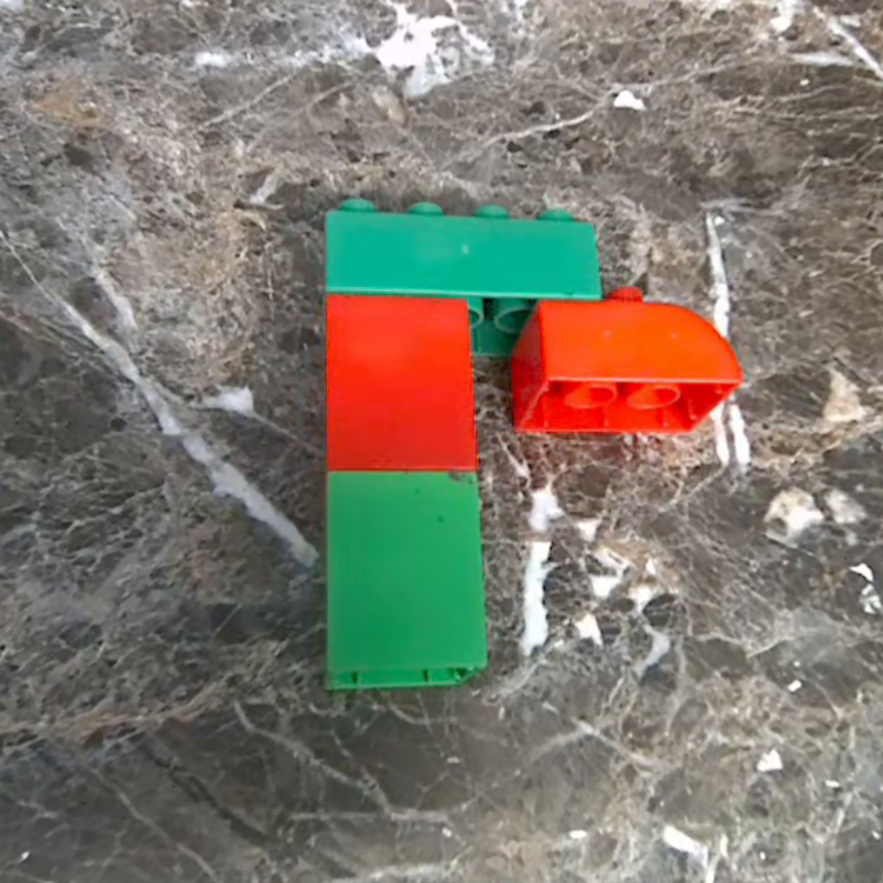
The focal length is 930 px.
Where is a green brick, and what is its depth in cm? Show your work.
Position in the image: (404, 523)
Edge pixels: (327, 580), (483, 578)
Size in pixels = √((483 − 327)² + (580 − 578)²) = 156 px
Actual size ≈ 3.1 cm
Depth = focal length × actual size ÷ size in pixels = 930 × 3.1 ÷ 156 = 18.5 cm
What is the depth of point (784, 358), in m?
0.256
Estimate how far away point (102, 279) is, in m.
0.228
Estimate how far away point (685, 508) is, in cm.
23.7
